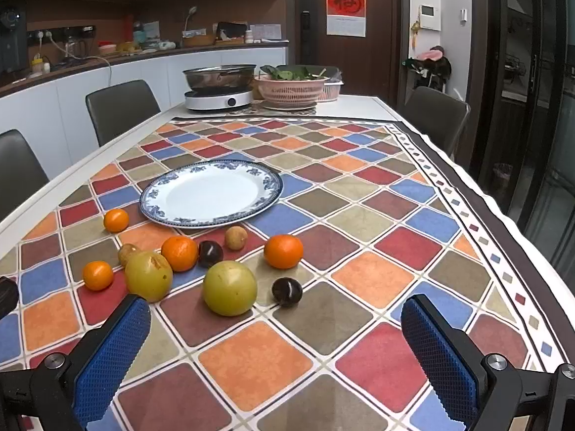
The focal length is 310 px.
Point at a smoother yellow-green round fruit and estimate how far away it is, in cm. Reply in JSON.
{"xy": [228, 285], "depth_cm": 24.5}
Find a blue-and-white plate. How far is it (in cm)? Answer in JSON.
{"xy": [209, 193], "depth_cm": 46.1}
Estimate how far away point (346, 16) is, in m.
2.133
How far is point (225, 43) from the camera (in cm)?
199.6
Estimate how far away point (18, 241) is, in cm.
34.2
